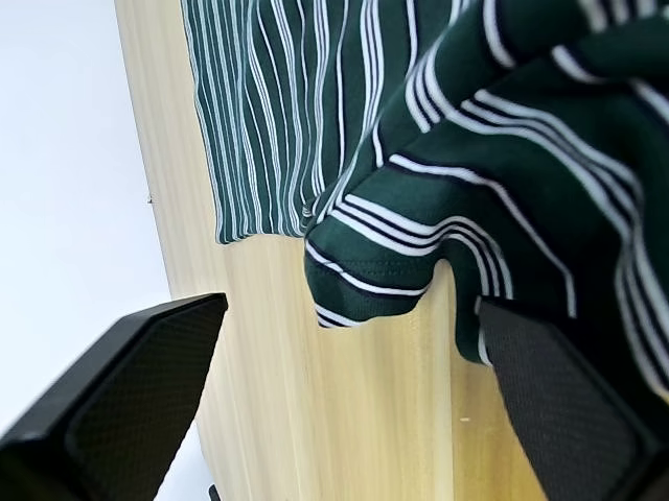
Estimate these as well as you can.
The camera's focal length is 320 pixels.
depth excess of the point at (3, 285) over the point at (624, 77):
521 millimetres
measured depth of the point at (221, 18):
250 millimetres
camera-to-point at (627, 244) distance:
67 millimetres
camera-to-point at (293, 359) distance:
258 millimetres
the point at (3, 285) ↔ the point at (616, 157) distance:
868 millimetres
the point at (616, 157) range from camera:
64 millimetres
